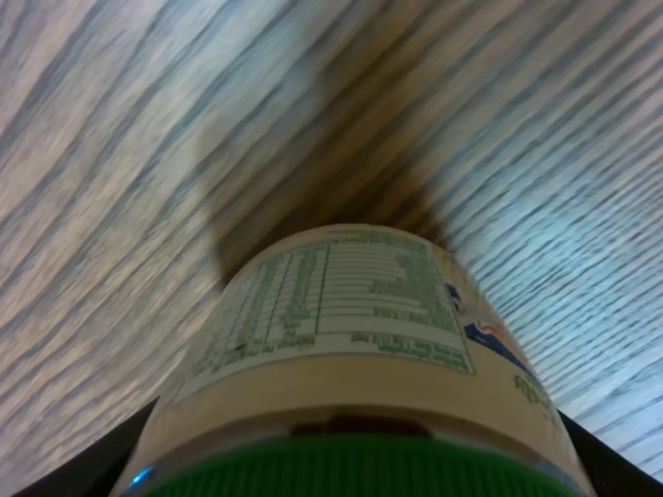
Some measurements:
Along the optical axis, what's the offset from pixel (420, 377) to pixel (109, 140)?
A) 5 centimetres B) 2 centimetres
A
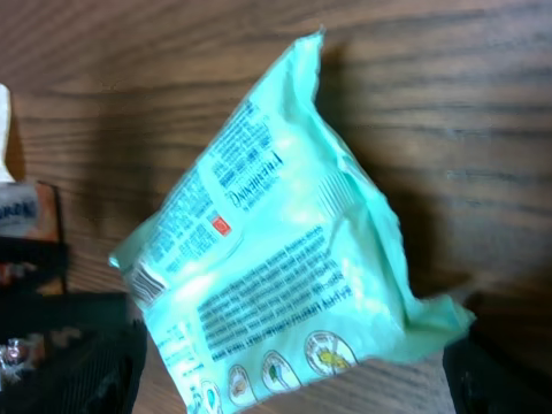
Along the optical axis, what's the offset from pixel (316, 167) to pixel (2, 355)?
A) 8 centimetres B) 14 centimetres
B
